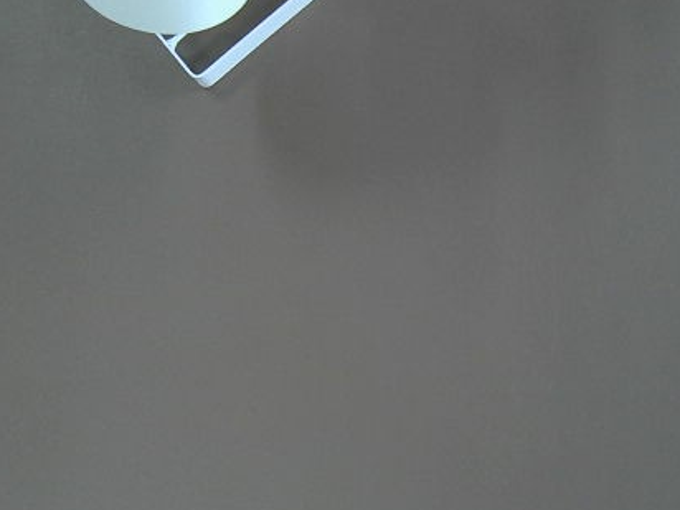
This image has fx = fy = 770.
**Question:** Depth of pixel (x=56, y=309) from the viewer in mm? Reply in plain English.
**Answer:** The range from the camera to pixel (x=56, y=309) is 421 millimeters.

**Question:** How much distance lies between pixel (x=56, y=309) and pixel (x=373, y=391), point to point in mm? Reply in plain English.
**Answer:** The direct distance between pixel (x=56, y=309) and pixel (x=373, y=391) works out to 175 millimeters.

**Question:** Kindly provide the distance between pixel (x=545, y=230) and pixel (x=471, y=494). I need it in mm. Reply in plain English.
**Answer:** Pixel (x=545, y=230) and pixel (x=471, y=494) are 137 millimeters apart.

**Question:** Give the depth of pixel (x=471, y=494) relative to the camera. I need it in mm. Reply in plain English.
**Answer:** From the viewpoint of this photo, pixel (x=471, y=494) is 369 millimeters away.

